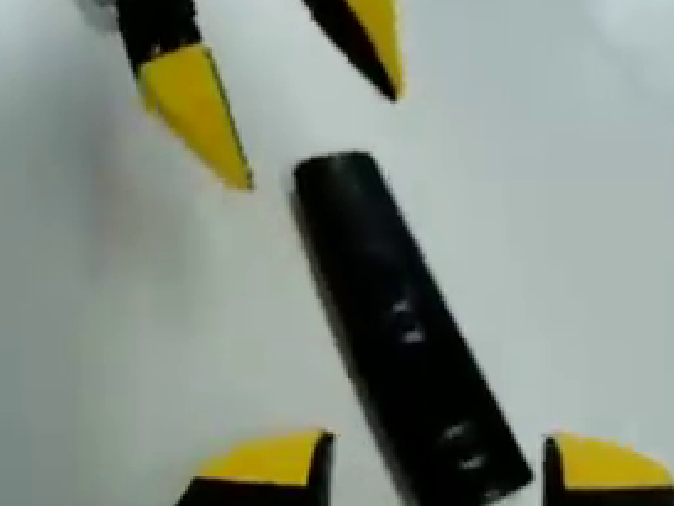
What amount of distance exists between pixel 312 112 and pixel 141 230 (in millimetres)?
107

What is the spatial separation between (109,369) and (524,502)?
152 millimetres

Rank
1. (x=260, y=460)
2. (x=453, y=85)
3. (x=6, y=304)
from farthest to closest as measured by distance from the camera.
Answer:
(x=453, y=85) > (x=6, y=304) > (x=260, y=460)

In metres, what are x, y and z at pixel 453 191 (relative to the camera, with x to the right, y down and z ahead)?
(0.054, -0.028, 0.238)

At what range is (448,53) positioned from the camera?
1.001 feet

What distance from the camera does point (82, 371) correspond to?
17.4 cm

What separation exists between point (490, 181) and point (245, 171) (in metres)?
0.132

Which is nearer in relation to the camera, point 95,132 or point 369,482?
point 369,482

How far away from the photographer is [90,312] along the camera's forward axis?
18.8 cm

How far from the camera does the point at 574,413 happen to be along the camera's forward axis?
0.178 metres

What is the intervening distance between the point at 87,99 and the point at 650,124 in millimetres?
343

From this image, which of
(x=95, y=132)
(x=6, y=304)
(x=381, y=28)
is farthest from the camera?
(x=95, y=132)

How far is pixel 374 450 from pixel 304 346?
0.148ft

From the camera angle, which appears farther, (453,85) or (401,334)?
(453,85)

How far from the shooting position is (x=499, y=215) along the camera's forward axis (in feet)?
0.761

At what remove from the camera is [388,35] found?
0.164 metres

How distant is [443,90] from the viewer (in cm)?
28.3

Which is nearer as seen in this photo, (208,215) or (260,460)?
(260,460)

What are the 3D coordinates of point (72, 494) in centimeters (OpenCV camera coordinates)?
(-9.2, 8.4, 14.8)

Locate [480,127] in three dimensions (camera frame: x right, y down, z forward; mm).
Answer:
(76, -67, 267)

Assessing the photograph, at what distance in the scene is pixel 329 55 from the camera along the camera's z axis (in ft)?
0.958

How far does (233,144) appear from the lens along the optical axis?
157mm

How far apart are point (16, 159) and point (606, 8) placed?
463 millimetres
